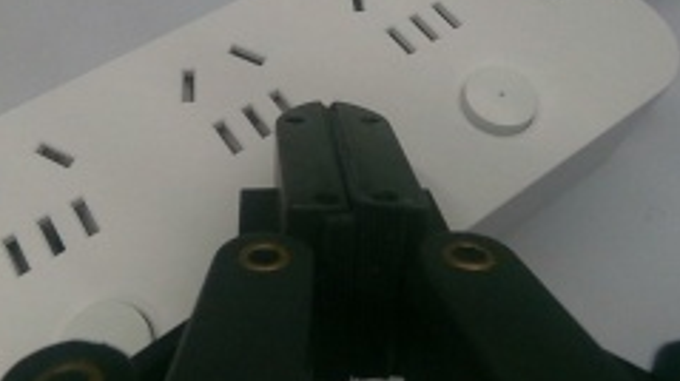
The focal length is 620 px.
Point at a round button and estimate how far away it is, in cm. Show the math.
Pixel: (499, 100)
Edges: (462, 102), (536, 102)
Apparent span = 536 − 462 = 74 px
Actual span ≈ 1.4 cm
Depth = focal length × actual span ÷ apparent span = 620 × 1.4 ÷ 74 = 11.7 cm
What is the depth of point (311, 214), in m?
0.075
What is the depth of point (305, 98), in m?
0.120
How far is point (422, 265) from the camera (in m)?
0.070
